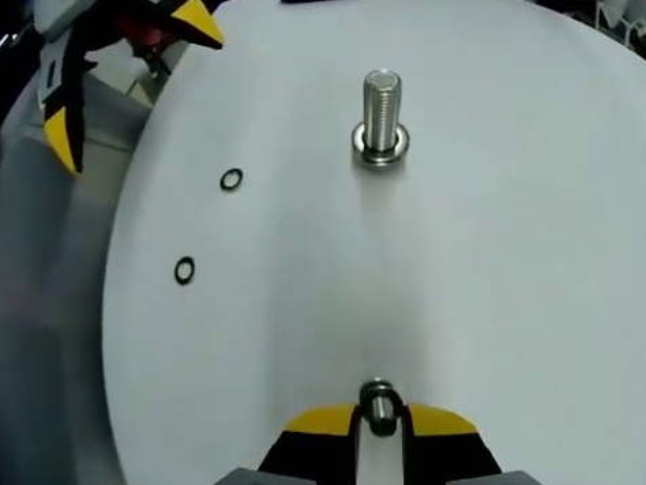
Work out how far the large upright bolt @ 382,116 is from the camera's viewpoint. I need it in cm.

13.8

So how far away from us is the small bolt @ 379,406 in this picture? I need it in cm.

10.7

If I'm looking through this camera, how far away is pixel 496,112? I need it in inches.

7.3

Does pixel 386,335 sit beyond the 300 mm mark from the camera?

No

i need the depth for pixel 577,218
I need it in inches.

5.8

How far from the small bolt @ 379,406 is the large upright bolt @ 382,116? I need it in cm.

13.9

